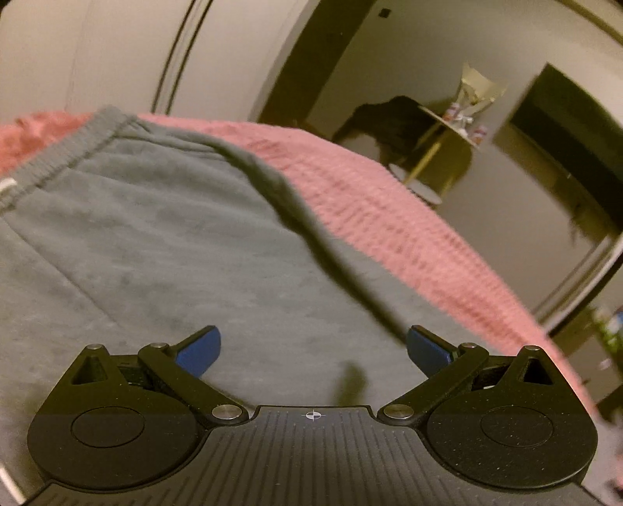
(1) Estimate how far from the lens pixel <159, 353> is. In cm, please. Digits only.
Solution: 8.3
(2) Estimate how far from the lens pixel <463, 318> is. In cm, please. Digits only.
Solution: 33.0
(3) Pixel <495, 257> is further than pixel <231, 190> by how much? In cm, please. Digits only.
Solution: 141.5
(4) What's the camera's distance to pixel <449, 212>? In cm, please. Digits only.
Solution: 181.0
